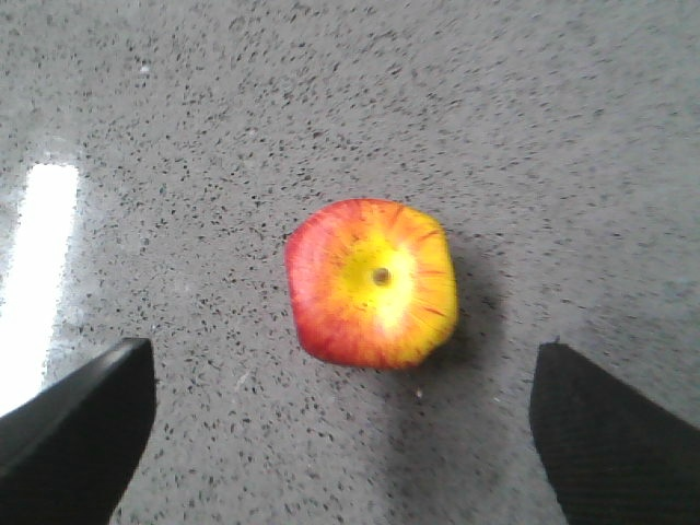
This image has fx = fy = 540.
Find the true width of the small round red-and-yellow apple seen at (373, 287).
1) 3.7 centimetres
2) 6.0 centimetres
2
